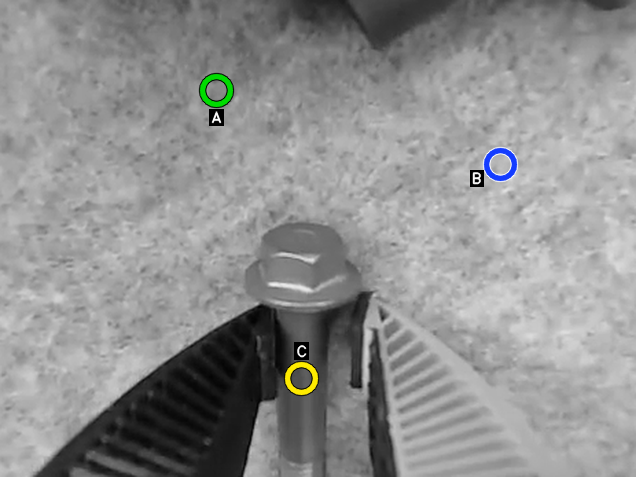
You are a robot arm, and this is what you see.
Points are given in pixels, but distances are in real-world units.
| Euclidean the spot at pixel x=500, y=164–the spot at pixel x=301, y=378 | 5.2 centimeters. |
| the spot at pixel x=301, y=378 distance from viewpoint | 11.3 centimeters. |
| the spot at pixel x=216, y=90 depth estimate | 10.3 centimeters. |
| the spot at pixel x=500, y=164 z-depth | 10.5 centimeters. |
